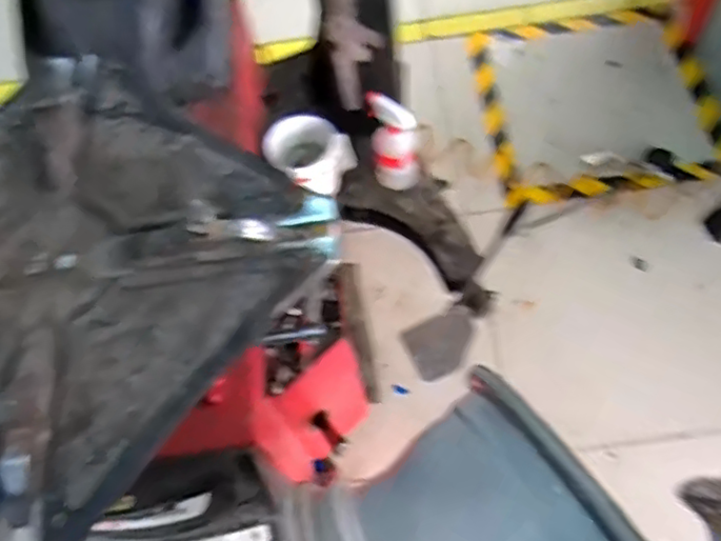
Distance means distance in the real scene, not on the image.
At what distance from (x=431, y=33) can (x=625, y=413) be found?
1.16 m

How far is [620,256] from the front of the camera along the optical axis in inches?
61.97

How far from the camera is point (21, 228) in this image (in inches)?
34.87

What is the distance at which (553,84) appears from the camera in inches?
72.35

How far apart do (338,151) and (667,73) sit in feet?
3.47

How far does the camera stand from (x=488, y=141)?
1761 millimetres

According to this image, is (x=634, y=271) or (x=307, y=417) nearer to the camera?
(x=307, y=417)

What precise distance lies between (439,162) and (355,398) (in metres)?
0.69

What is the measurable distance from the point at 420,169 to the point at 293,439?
0.58m

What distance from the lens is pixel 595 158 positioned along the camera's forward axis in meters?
1.69

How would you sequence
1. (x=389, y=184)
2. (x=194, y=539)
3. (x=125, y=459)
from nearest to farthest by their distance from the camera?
(x=125, y=459)
(x=194, y=539)
(x=389, y=184)

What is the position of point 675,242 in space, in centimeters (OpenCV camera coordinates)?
(74.2, -6.6, 156.5)

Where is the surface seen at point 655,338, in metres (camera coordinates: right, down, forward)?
(0.673, 0.155, 1.517)

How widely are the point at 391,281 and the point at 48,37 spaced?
0.94 metres

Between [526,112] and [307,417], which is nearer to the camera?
[307,417]

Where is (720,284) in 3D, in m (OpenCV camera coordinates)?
(0.825, 0.033, 1.520)

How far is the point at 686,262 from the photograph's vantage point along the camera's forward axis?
1.54 metres

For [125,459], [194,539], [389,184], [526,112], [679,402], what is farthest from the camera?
[526,112]

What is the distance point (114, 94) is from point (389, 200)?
0.55m

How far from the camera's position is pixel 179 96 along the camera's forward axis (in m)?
1.30

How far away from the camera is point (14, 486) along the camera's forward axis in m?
0.73

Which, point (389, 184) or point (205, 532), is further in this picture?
point (389, 184)

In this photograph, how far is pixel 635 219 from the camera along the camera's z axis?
1.59m
